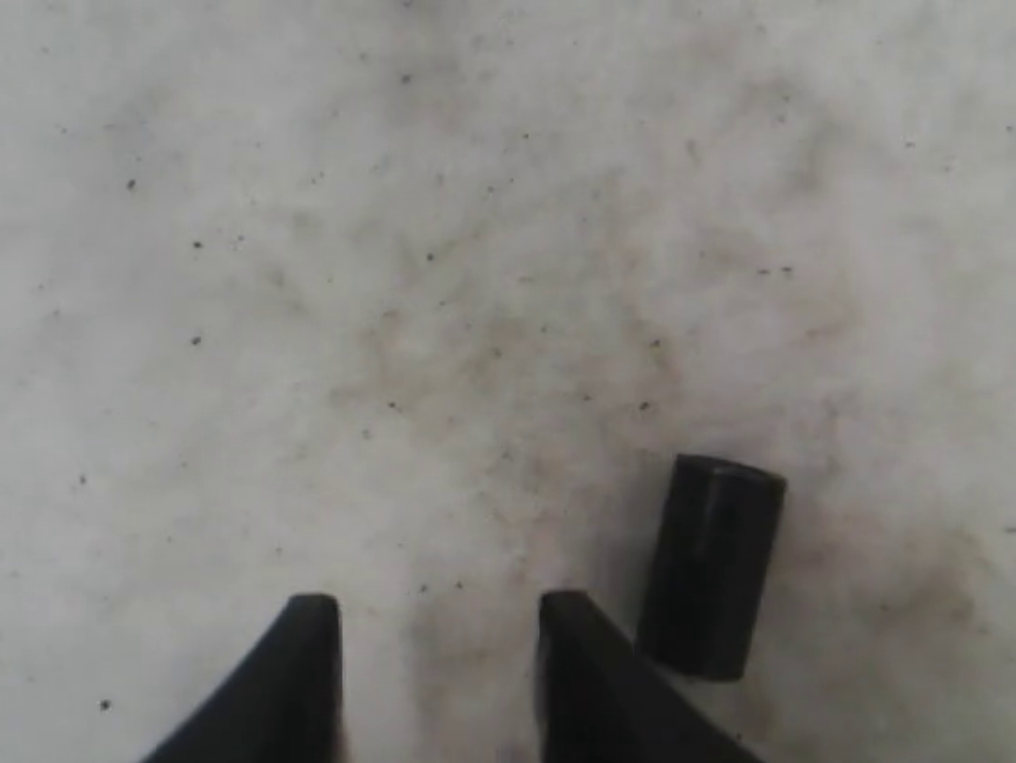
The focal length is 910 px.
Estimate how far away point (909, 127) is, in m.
0.152
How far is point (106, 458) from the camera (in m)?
0.173
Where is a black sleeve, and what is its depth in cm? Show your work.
Location: (713, 564)
Edges: (683, 675), (734, 461)
Size in the image = √((734 - 683)² + (675 - 461)²) = 220 px
True size ≈ 3.5 cm
Distance = focal length × true size / size in the image = 910 × 3.5 / 220 = 14.5 cm
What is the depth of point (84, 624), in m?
0.174
